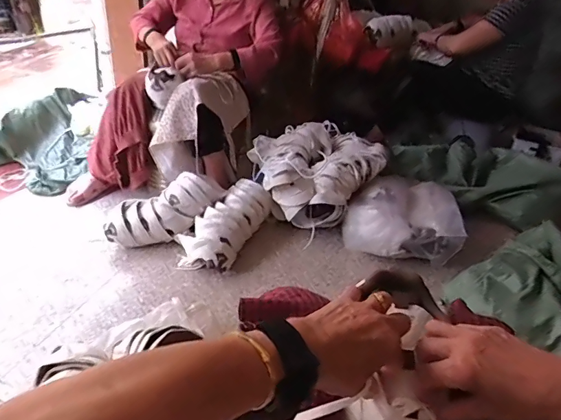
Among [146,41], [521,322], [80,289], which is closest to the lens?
[521,322]

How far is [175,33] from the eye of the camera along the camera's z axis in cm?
153.5

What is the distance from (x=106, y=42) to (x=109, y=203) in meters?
1.003

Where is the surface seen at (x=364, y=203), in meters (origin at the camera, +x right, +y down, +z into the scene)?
(0.267, -0.021, 1.347)

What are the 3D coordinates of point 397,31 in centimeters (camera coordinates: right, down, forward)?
(51.6, -79.4, 186.5)

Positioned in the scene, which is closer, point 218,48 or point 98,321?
point 98,321

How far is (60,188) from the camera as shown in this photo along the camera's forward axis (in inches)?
59.22

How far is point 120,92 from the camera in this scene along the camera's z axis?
1358 millimetres

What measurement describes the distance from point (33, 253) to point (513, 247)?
1352mm

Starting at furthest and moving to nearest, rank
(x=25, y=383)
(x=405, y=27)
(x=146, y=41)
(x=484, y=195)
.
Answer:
(x=405, y=27)
(x=484, y=195)
(x=146, y=41)
(x=25, y=383)

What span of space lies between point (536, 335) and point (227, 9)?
4.363 feet

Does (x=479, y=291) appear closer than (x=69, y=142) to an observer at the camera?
Yes

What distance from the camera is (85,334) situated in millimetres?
1006

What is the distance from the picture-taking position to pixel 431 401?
1.299ft

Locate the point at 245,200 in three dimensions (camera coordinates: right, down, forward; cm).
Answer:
(-10.9, -2.9, 132.3)

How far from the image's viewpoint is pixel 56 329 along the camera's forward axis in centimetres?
101.0

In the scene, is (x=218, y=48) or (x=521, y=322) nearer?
(x=521, y=322)

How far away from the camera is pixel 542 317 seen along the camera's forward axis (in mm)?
998

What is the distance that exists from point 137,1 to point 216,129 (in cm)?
86.4

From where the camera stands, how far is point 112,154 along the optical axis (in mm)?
1430

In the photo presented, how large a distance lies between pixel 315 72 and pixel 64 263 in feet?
5.049

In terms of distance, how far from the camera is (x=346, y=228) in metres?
1.369

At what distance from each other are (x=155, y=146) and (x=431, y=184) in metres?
0.938
